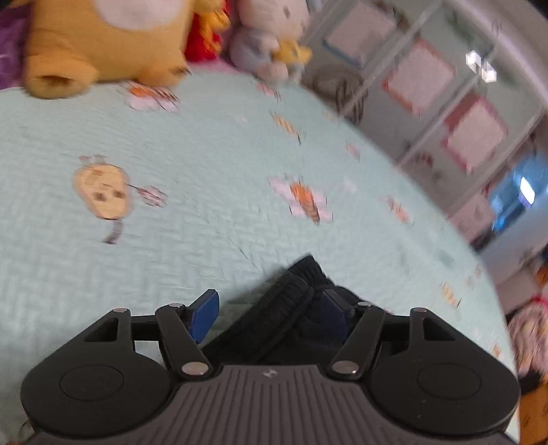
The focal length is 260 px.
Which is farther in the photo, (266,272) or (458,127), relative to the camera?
(458,127)

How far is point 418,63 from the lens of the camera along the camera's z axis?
1521mm

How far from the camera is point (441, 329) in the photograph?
69 mm

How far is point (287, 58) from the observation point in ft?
2.939

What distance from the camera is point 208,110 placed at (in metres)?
0.521

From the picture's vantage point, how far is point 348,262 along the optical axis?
0.434 meters

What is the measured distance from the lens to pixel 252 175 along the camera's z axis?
17.55 inches

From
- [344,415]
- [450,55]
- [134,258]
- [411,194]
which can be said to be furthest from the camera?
[450,55]

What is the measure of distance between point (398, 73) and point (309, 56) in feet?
4.130

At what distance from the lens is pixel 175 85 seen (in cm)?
52.3

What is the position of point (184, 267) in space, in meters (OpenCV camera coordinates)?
(-0.095, 0.040, 0.266)

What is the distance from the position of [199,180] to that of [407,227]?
669 millimetres

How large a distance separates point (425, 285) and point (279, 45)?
104.6 cm

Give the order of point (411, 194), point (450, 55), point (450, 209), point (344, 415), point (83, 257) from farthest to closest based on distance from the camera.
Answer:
point (450, 209) > point (450, 55) > point (411, 194) > point (83, 257) > point (344, 415)

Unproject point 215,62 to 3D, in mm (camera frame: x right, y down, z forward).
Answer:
(-220, -680, 835)

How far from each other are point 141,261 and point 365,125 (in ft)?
7.405

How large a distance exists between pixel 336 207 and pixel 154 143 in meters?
0.389

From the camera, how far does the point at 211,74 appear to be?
0.699m

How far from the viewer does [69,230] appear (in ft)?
0.676

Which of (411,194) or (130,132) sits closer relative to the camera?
(130,132)

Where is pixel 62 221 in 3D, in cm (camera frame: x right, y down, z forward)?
(-22.6, -1.1, 20.6)

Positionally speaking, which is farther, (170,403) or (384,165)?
(384,165)

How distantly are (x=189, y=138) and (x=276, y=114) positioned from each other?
1.330 feet
